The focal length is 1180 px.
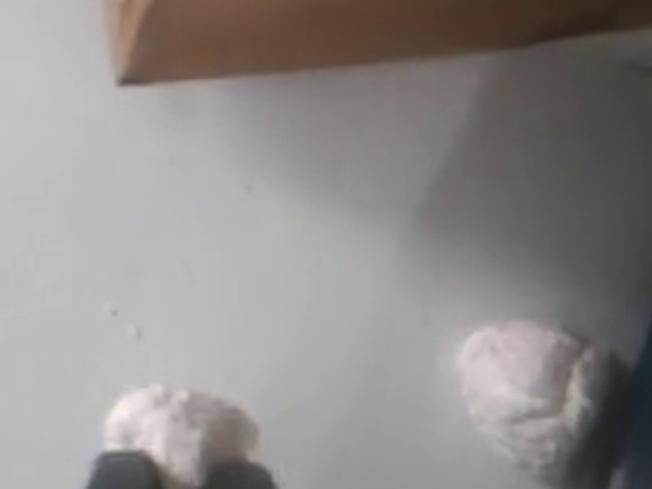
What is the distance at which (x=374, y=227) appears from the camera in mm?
154

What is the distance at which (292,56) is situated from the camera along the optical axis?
0.14m

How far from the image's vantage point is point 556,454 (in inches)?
5.66

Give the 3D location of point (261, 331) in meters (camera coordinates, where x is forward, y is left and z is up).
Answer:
(0.151, 0.008, -0.011)

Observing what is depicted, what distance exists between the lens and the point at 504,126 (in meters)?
0.16

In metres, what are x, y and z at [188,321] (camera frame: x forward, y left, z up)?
(0.150, 0.017, -0.010)

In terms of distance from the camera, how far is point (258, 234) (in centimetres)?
15.2

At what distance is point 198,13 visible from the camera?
120mm

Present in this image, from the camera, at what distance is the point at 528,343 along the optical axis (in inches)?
5.76

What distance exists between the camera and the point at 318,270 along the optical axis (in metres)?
0.15

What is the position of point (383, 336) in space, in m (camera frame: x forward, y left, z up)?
(0.153, -0.007, -0.012)

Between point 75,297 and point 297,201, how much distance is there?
0.03m

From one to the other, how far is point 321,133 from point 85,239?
0.03 m

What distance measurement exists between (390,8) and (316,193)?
3.1 cm

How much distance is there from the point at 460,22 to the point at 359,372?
45 mm

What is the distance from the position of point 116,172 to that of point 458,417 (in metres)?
0.05

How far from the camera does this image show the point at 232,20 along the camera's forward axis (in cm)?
12.5

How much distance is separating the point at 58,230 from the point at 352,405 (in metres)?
0.04
